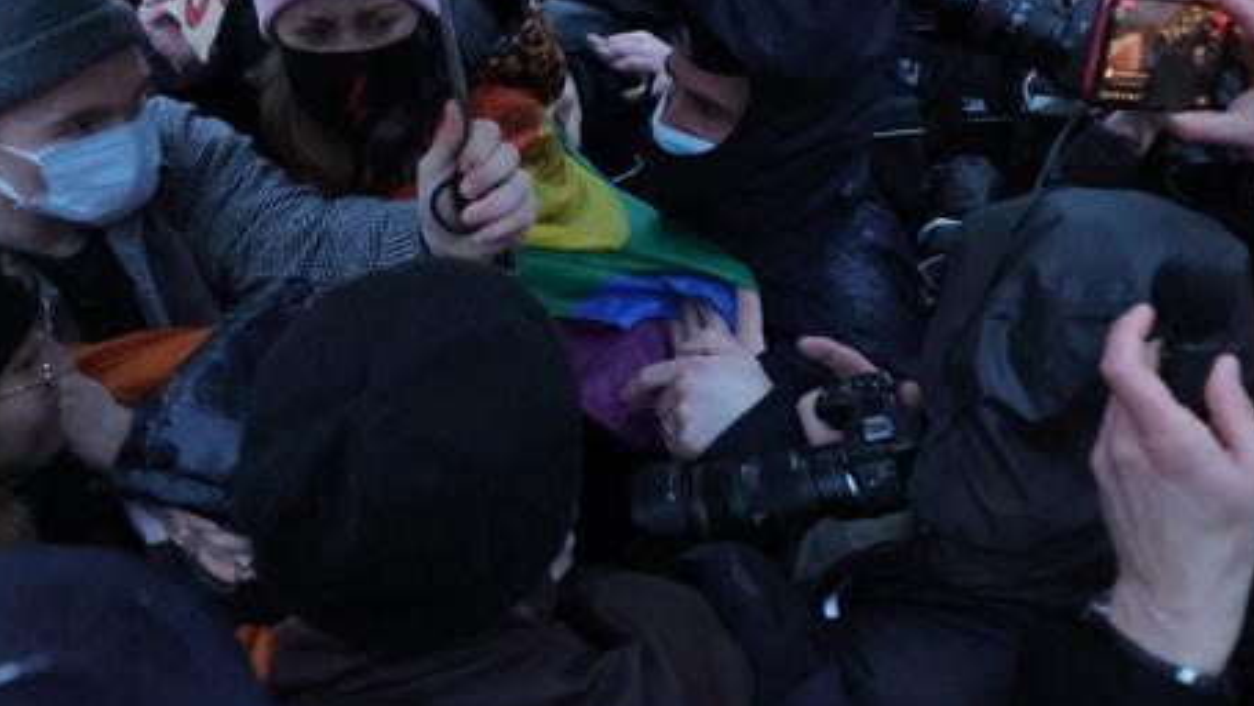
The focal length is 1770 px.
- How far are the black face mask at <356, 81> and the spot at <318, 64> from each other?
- ~0.04m
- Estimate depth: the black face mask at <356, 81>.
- ~1.76m
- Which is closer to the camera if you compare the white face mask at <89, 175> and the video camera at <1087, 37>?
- the video camera
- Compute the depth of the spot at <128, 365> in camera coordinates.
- ~1.49m
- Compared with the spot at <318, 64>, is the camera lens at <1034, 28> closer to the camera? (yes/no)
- yes
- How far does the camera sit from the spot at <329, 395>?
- ~1.08m
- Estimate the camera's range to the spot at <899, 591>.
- ~1.30m
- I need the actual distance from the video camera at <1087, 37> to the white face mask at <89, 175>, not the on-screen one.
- ~0.86m
